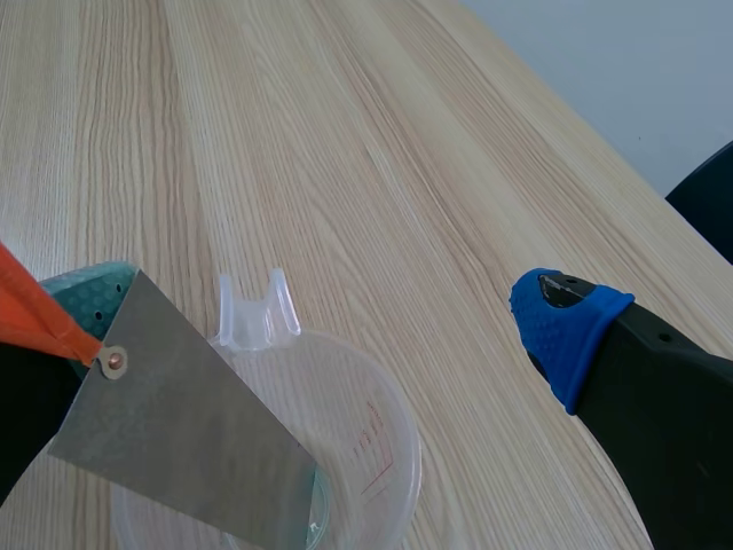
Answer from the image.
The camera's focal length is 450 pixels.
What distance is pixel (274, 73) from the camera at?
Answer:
approx. 0.437 m
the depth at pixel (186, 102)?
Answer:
approx. 0.389 m
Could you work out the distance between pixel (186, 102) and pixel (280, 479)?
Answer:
approx. 0.345 m
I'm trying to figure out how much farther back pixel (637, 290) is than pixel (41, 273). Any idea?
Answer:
approx. 0.072 m
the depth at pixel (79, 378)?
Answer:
approx. 0.076 m
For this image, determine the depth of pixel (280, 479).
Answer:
approx. 0.160 m
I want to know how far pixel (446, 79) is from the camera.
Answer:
approx. 0.486 m
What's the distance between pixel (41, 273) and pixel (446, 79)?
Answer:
approx. 0.413 m
